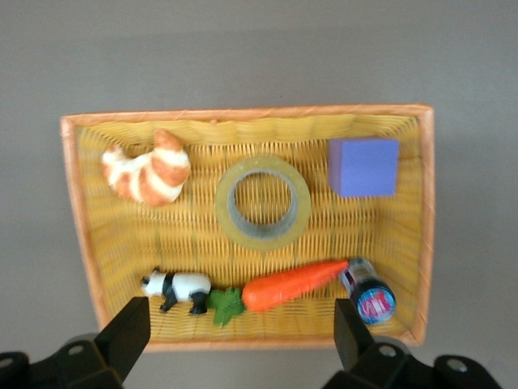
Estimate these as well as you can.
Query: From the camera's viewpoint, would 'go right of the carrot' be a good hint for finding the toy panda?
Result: no
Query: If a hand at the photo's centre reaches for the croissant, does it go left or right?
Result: left
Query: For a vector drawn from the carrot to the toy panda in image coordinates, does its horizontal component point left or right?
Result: left
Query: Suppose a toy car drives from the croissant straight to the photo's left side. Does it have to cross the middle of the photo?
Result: no
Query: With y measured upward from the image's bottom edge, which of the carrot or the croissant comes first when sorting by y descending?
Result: the croissant
